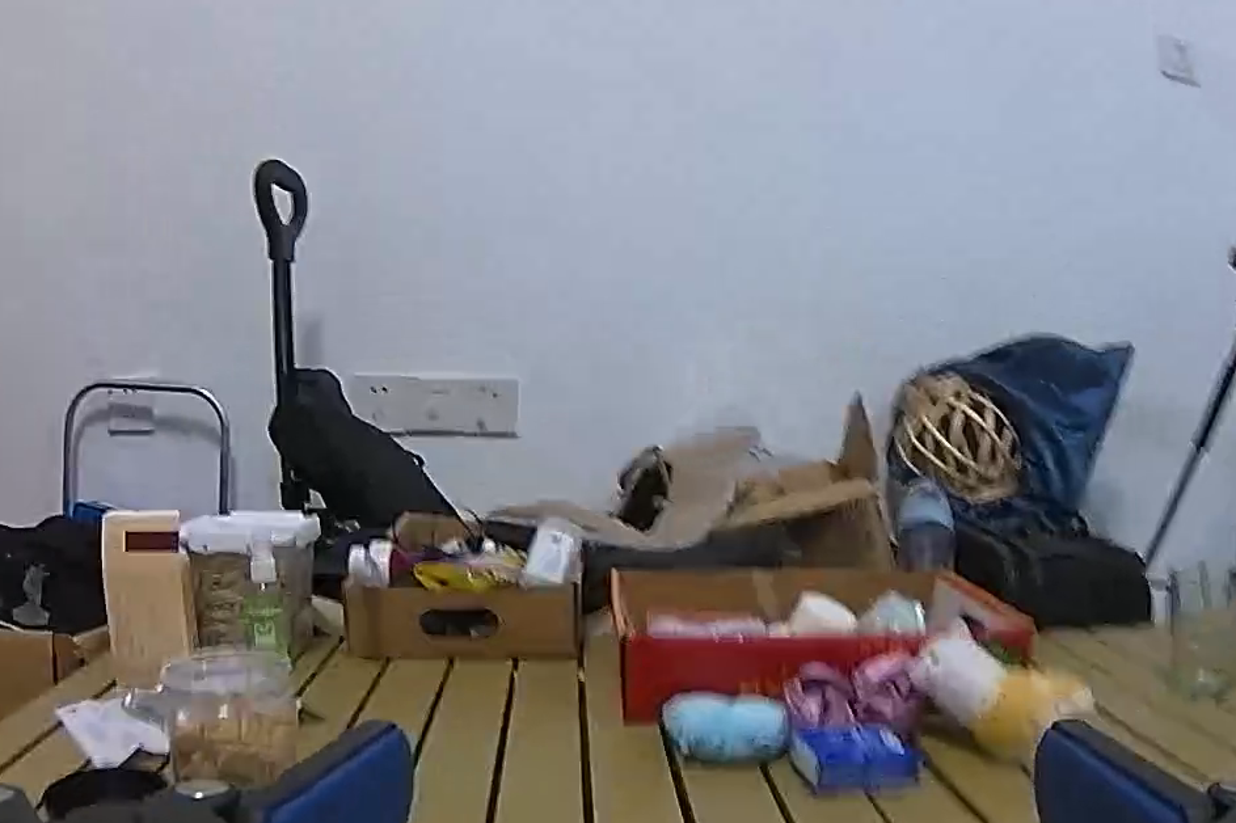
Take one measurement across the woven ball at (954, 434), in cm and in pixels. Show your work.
True span ≈ 20.6 cm
Edges: (900, 402), (1020, 473)
Span in the image = √((1020 - 900)² + (473 - 402)²) = 139 px
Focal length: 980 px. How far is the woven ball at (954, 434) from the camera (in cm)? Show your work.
Depth = focal length × true span / span in the image = 980 × 20.6 / 139 = 145.2 cm
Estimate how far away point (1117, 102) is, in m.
1.54
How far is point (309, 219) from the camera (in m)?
1.35
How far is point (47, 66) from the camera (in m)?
1.22
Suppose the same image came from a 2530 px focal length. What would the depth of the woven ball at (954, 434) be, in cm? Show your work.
Depth = focal length × true span / span in the image = 2530 × 20.6 / 139 = 374.9 cm
